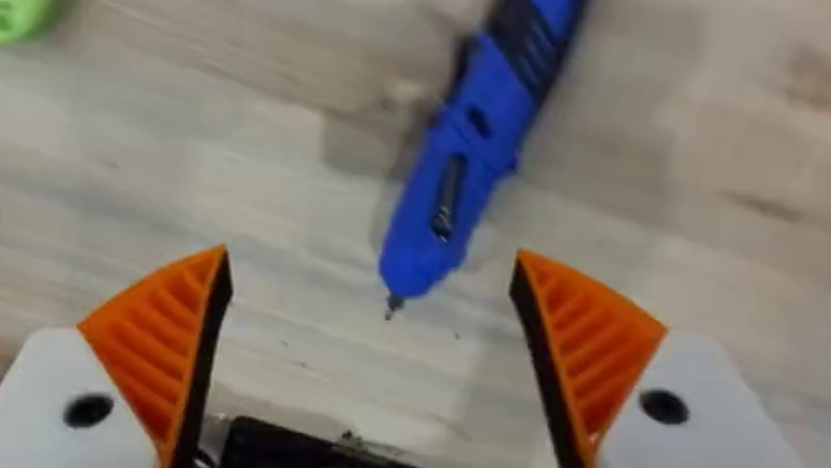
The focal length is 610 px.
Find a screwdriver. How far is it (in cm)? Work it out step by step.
Location: (478, 145)
Opposite edges: (436, 114), (520, 153)
Span in the image = √((520 − 436)² + (153 − 114)²) = 93 px
Physical span ≈ 4.8 cm
Distance = focal length × physical span / span in the image = 610 × 4.8 / 93 = 31.5 cm
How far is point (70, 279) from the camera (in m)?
0.422
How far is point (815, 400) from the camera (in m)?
0.404
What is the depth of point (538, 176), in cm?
35.6
